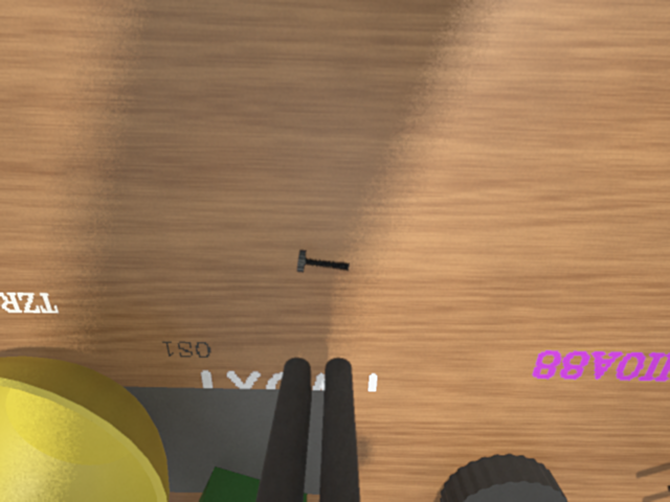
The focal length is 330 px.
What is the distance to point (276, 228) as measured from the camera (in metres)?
0.105

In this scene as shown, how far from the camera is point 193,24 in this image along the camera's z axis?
0.277 feet

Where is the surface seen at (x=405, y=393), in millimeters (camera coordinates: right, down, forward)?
(27, 55, 130)

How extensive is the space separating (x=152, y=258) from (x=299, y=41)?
0.079 m

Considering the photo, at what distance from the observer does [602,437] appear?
5.47 inches

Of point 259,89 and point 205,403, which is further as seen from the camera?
point 205,403

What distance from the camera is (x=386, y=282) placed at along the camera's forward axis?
112 mm

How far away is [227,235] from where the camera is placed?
0.106 metres

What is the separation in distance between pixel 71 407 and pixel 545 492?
171 millimetres

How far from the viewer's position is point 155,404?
13.2cm

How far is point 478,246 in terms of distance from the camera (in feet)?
0.351

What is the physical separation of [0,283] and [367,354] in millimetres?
127

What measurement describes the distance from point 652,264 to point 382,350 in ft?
0.306

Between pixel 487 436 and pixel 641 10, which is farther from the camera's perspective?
pixel 487 436

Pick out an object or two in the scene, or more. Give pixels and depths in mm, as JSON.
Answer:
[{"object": "bolt", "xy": [318, 263], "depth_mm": 104}, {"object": "bowl", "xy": [70, 442], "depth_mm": 134}]

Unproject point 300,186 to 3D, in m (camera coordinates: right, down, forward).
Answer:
(-0.010, -0.019, 0.100)

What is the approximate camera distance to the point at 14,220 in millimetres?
104

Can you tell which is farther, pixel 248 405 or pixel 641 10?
pixel 248 405
